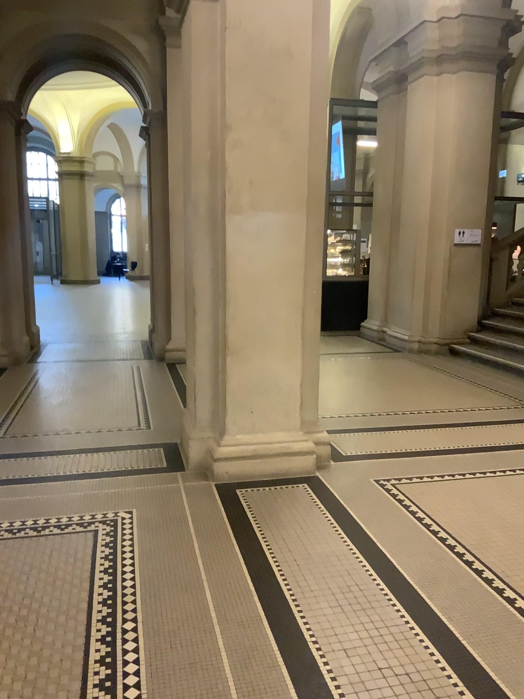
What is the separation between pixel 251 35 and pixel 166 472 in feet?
9.27

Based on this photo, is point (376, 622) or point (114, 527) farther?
point (114, 527)

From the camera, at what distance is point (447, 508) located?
11.2ft

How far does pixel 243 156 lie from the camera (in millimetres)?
3586

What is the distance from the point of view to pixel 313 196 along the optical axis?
392cm

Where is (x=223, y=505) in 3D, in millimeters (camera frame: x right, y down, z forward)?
(-221, 972, 3463)

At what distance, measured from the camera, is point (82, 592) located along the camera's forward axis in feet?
8.38

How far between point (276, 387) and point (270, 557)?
1.28m

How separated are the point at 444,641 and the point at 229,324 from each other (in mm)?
2169

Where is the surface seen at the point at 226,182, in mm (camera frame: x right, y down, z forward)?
(-213, -983, 3602)

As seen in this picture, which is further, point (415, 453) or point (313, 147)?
point (415, 453)

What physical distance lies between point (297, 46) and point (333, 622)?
10.7 feet

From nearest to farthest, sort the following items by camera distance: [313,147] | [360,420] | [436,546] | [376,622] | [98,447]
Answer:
[376,622], [436,546], [313,147], [98,447], [360,420]

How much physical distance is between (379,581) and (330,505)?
836 millimetres

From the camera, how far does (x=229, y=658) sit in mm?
2158

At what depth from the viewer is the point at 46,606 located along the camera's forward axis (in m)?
2.45

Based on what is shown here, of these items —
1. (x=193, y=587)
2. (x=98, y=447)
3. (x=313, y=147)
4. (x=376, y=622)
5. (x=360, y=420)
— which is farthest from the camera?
(x=360, y=420)

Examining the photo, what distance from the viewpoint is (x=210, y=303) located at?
12.4 ft

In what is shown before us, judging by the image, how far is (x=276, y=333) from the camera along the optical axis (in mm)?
3836

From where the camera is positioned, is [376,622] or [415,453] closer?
[376,622]

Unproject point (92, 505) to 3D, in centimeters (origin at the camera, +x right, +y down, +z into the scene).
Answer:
(-99, 96, 342)

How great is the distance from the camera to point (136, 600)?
2.50m

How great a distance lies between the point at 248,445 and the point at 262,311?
35.4 inches
